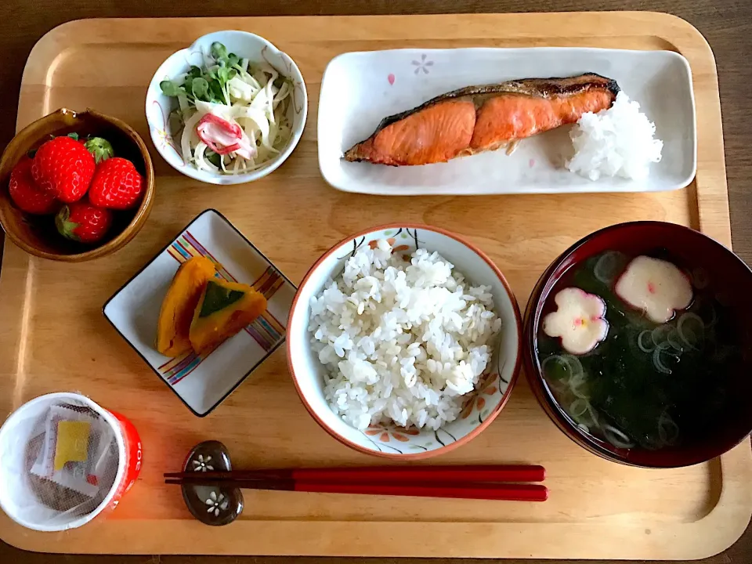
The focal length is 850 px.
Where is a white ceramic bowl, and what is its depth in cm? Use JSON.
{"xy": [475, 399], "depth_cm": 46.1}
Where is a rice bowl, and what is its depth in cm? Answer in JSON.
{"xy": [372, 400], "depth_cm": 45.5}
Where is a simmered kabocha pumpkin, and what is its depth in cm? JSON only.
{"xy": [182, 305], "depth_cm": 48.7}
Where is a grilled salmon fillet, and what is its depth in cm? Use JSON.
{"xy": [483, 118], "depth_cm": 51.3}
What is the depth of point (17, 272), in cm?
51.4
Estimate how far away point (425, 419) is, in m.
0.453
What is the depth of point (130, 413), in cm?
49.6
